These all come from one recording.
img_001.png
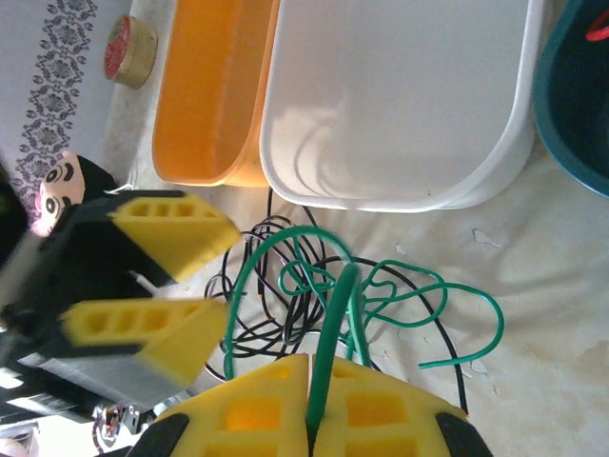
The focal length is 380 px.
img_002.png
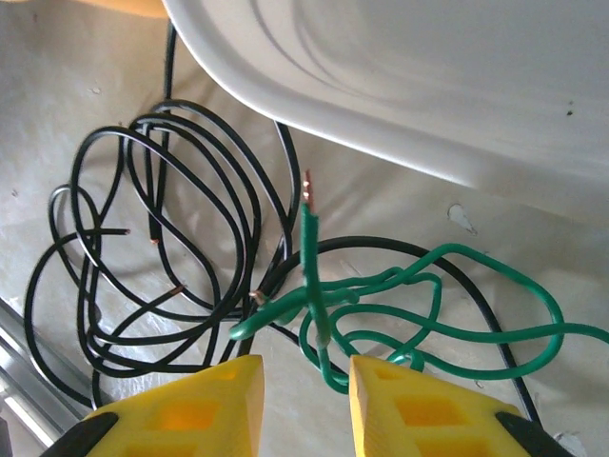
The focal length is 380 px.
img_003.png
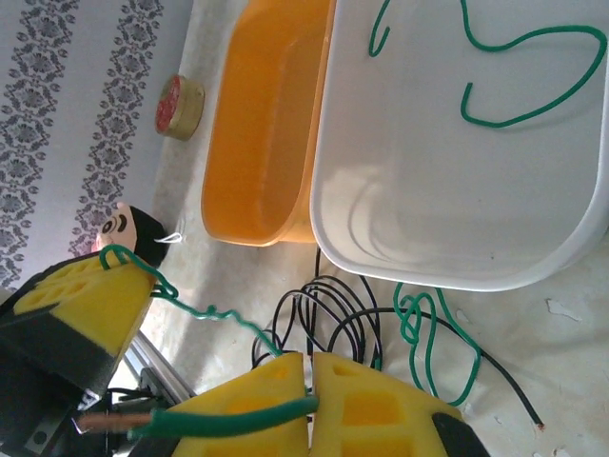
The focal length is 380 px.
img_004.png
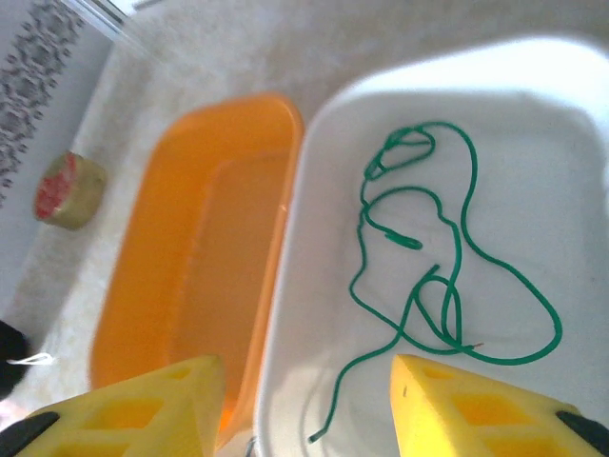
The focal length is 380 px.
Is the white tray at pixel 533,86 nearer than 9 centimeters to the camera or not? No.
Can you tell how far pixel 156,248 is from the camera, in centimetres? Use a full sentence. From the viewpoint of this photo, pixel 156,248 is 32.5 centimeters away.
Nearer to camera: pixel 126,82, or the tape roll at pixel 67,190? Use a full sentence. Looking at pixel 126,82 and the tape roll at pixel 67,190, what sits nearer the lens is the tape roll at pixel 67,190.
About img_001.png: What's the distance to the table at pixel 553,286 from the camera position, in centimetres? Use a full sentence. Judging by eye, the table at pixel 553,286 is 18.7 centimeters from the camera.
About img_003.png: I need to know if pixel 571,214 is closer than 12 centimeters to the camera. No.
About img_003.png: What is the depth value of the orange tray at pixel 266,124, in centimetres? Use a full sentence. The orange tray at pixel 266,124 sits 41.3 centimeters from the camera.
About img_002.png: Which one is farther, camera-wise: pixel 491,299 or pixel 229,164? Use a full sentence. Between pixel 491,299 and pixel 229,164, the object deeper in the scene is pixel 229,164.
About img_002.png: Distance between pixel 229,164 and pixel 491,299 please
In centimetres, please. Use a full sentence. Taking depth into account, pixel 229,164 and pixel 491,299 are 10.7 centimeters apart.
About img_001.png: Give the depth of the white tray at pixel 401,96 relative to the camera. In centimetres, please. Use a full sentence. The distance between the lens and the white tray at pixel 401,96 is 25.6 centimeters.
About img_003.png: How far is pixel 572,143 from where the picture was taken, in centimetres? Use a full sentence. Pixel 572,143 sits 19.6 centimeters from the camera.
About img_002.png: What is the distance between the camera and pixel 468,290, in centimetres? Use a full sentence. Looking through the camera, pixel 468,290 is about 12.1 centimeters away.
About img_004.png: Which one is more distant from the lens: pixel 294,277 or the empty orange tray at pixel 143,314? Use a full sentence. Checking pixel 294,277 against the empty orange tray at pixel 143,314, the farther from the camera turns out to be the empty orange tray at pixel 143,314.
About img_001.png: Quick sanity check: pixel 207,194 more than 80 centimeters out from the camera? No.
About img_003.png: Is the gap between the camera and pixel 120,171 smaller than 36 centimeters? No.
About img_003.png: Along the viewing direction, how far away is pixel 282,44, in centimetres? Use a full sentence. Pixel 282,44 sits 40.0 centimeters from the camera.
